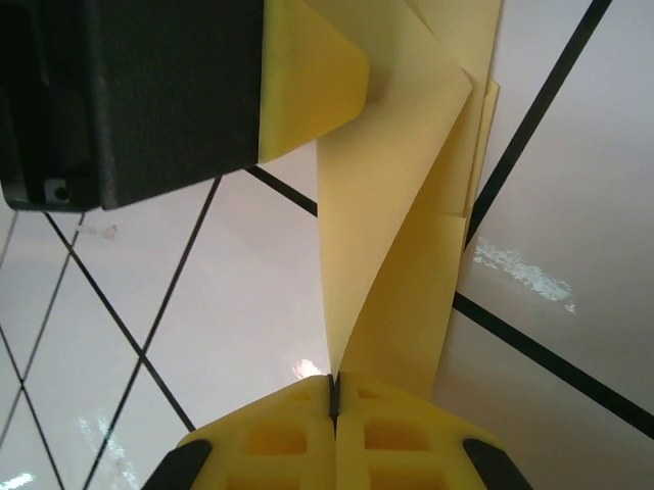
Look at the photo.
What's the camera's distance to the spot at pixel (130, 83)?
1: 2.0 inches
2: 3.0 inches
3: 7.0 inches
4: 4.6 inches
2
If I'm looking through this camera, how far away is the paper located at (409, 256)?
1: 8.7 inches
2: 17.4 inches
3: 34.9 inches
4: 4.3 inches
4
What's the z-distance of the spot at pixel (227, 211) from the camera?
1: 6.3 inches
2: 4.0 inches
1
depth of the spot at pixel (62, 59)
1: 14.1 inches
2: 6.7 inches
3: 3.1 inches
3
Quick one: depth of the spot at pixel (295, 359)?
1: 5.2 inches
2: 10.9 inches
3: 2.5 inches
1
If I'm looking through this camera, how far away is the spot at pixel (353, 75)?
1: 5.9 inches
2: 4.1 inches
2
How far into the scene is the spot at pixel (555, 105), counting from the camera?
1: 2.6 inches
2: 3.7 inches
2
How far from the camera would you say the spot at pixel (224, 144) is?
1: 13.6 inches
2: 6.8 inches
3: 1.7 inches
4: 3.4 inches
4
